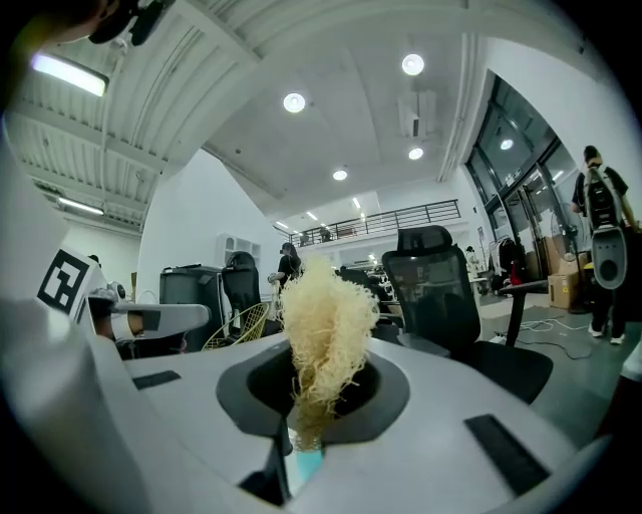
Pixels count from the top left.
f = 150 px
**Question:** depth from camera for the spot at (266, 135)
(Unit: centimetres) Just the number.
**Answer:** 390.1

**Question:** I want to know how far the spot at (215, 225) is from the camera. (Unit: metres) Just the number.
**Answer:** 2.408

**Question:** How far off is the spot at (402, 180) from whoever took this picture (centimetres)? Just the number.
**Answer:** 471.1

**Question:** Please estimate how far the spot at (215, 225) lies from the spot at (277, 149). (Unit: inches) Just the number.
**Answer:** 145.0

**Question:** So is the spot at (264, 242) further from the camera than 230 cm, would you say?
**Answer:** yes

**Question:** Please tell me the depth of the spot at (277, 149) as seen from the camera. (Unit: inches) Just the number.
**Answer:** 174.5

